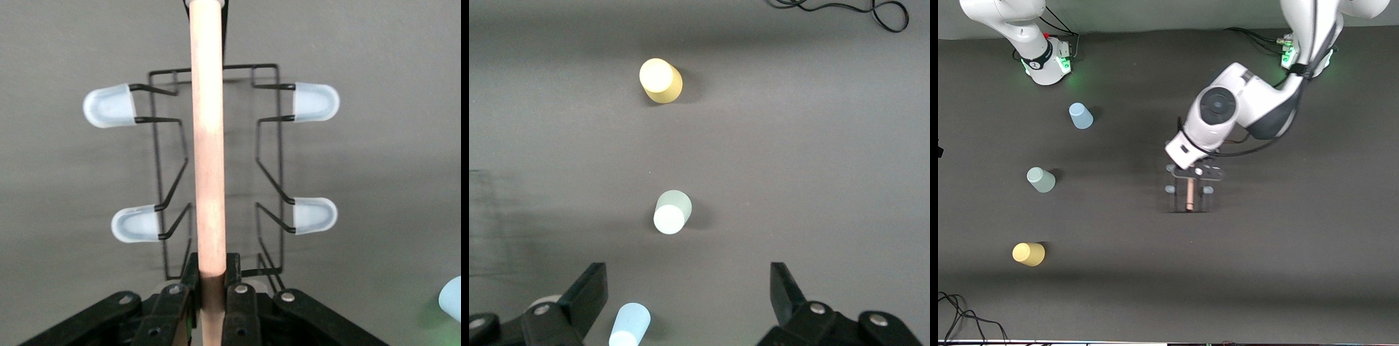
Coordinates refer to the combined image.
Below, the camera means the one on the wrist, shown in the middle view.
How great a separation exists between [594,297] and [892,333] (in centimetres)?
12.3

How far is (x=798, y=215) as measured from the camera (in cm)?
59.2

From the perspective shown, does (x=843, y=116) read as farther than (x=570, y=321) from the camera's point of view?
Yes

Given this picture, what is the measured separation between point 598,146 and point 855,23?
565mm

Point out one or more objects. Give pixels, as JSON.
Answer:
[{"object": "black cable", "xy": [834, 5]}]

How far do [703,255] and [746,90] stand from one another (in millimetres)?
358

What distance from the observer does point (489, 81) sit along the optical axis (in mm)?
563

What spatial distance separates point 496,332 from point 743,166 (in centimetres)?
51.2

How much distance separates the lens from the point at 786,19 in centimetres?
53.5

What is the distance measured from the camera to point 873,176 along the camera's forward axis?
57.6cm

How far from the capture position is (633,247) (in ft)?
2.001

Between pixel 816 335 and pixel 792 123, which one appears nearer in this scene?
pixel 816 335

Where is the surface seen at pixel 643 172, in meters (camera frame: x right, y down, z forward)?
(-0.121, -0.003, 0.585)

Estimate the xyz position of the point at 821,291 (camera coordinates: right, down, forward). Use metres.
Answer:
(0.268, 0.262, 0.617)

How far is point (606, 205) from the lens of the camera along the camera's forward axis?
597mm

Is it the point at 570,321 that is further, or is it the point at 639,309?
the point at 639,309

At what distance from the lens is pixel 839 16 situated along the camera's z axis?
532mm

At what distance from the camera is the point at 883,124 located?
22.05 inches
